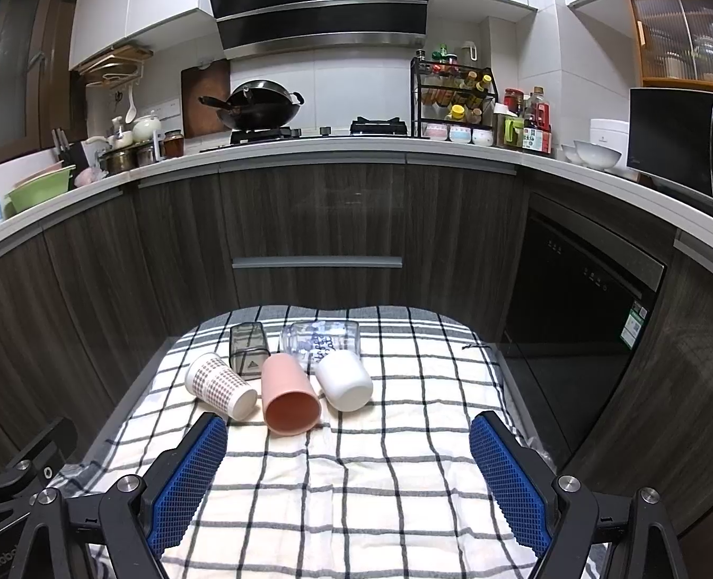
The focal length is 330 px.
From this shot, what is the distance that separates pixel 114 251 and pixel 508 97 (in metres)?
1.63

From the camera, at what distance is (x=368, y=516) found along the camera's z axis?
0.28m

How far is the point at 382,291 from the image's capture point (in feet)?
3.70

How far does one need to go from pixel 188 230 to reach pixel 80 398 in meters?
0.69

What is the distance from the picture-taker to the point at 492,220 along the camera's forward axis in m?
0.99

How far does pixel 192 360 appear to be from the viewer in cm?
52.2

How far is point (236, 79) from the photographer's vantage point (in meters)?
1.27

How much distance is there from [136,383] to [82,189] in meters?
0.74

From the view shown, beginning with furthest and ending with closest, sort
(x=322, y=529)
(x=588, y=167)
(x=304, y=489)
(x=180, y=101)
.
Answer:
(x=180, y=101)
(x=588, y=167)
(x=304, y=489)
(x=322, y=529)

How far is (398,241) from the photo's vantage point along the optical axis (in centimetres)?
104.9

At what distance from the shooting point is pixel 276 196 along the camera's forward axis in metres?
0.99

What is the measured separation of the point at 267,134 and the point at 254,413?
1.05m

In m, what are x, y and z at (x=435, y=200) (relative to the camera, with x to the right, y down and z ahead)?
(0.246, -0.282, 0.980)

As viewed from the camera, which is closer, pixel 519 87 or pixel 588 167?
pixel 588 167

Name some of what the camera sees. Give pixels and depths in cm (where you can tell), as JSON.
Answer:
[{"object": "pink cup", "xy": [289, 399], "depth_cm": 40.0}, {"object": "smoky square tumbler", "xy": [248, 349], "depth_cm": 47.2}, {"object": "clear printed glass", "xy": [320, 339]}, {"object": "checked cloth", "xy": [343, 491], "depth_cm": 31.2}, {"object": "white cup", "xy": [344, 380], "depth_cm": 40.8}, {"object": "dotted cup", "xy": [219, 386], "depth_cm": 39.2}]

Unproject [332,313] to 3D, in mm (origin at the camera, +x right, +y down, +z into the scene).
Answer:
(-50, 49, 666)

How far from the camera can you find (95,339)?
0.80 m

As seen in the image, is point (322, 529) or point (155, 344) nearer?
point (322, 529)
